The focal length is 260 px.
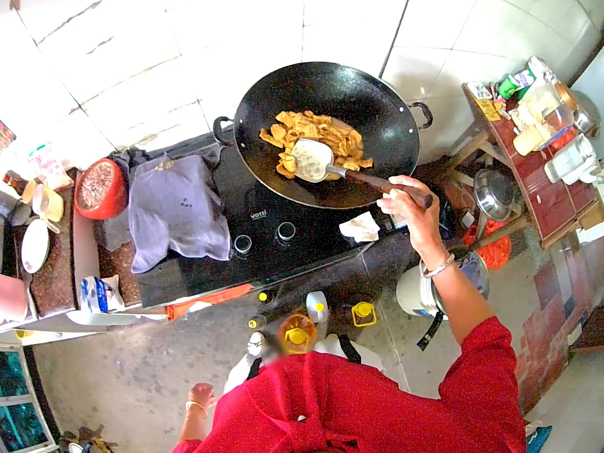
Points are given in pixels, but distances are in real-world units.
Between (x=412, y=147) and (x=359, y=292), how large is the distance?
2.893 ft

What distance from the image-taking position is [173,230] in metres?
0.564

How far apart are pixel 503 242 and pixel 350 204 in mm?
1272

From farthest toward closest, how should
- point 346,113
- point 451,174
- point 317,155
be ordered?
point 451,174 > point 346,113 > point 317,155

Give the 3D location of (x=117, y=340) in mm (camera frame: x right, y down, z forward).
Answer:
(-1055, 663, 1106)

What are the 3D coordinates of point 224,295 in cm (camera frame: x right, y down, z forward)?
(-35.1, 31.4, 112.3)

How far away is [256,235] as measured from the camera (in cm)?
87.9

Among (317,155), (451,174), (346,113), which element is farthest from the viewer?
(451,174)

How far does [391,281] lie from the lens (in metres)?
1.286

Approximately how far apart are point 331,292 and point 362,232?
0.719 meters

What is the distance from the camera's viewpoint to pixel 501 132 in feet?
2.791

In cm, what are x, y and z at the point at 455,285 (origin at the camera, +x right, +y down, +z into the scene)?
(22.4, 8.7, 32.8)

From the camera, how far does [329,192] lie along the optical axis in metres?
0.618

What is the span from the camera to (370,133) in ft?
2.071

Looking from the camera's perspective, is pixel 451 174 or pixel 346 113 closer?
pixel 346 113

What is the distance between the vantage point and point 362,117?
2.096 feet

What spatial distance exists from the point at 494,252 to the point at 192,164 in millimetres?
1616

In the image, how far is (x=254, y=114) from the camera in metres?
0.574

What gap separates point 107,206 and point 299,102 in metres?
0.658

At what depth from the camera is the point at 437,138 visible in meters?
1.269

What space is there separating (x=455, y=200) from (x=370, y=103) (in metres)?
1.106
